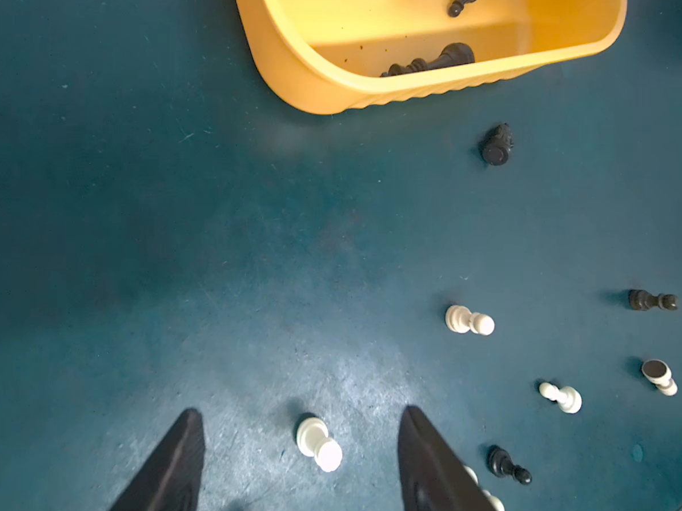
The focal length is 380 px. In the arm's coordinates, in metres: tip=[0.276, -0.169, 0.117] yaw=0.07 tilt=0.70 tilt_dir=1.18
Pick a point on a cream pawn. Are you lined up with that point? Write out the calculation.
Cream pawn: pixel (317, 446)
Spot straight below the gripper: (225, 359)
Offset right in the picture ≈ 0.042 m
Offset up in the picture ≈ -0.036 m
Picture right, in the arm's axes = (cos(yaw), sin(yaw)) = (cos(0.07), sin(0.07)) = (0.998, 0.070)
Picture up, in the arm's axes = (-sin(yaw), cos(yaw)) = (-0.070, 0.998)
Move = offset right × picture right + offset up × picture up = 0.042 × (0.998, 0.070) + (-0.036) × (-0.070, 0.998) = (0.044, -0.033) m
Goal = tip + move = (0.276, -0.169) + (0.044, -0.033) = (0.320, -0.202) m
Distance to move = √(0.044² + (-0.033)²) = 0.055 m
Lined up (within 0.02 m)? 0.055 ≥ 0.02, so no
